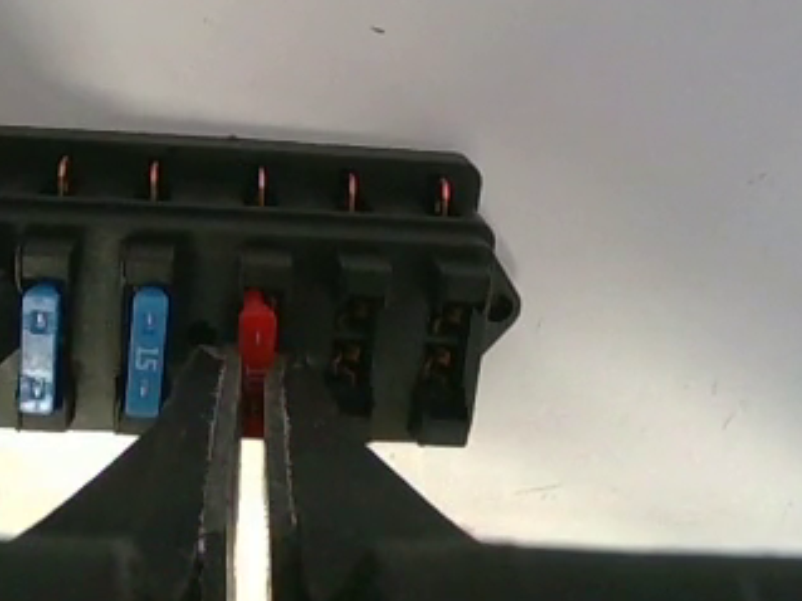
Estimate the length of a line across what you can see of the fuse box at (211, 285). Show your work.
Real size ~ 8.2 cm
Endpoints: (12, 278), (520, 296)
Size in pixels = sqrt((520 - 12)**2 + (296 - 278)**2) = 508 px
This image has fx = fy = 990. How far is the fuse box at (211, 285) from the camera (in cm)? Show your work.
Distance = focal length * real size / size in pixels = 990 * 8.2 / 508 = 16.0 cm
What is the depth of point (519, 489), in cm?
19.9
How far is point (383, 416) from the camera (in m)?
0.163
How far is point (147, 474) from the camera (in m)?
0.093
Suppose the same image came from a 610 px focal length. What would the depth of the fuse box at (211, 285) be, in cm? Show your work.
Distance = focal length * real size / size in pixels = 610 * 8.2 / 508 = 9.8 cm
